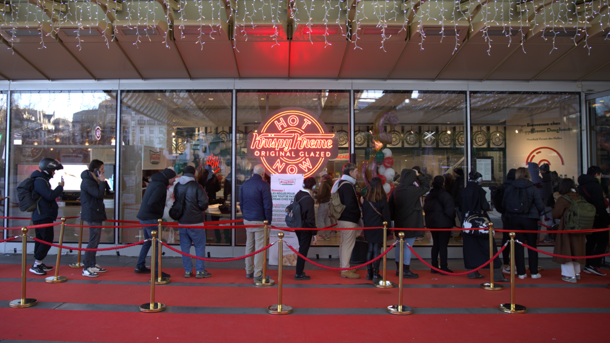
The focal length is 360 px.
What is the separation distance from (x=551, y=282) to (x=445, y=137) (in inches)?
138

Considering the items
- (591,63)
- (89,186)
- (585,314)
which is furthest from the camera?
(591,63)

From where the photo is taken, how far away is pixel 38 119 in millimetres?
8320

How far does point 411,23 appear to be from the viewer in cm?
675

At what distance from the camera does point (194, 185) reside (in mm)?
6340

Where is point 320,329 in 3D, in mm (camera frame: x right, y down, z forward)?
(176, 1847, 4254)

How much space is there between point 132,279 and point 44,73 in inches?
203

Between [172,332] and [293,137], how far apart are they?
16.2 ft

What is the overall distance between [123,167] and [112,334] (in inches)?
192

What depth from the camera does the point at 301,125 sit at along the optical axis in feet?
26.6

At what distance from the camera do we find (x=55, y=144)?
8.31 meters

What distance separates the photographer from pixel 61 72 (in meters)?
7.94

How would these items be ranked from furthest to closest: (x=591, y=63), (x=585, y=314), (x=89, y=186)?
(x=591, y=63) > (x=89, y=186) > (x=585, y=314)

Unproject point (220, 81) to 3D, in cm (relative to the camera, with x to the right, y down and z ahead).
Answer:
(-188, -201, 809)

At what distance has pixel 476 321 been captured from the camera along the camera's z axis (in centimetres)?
451

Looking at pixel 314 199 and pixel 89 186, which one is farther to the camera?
pixel 314 199

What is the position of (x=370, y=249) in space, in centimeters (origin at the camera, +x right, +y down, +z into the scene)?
(113, 135, 630)

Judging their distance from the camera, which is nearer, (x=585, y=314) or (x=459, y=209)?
(x=585, y=314)

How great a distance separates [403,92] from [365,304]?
16.4ft

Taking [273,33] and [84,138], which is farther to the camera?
[84,138]

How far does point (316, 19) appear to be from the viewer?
6488 millimetres

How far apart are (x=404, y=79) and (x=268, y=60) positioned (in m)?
3.10

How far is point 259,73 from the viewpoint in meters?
7.86
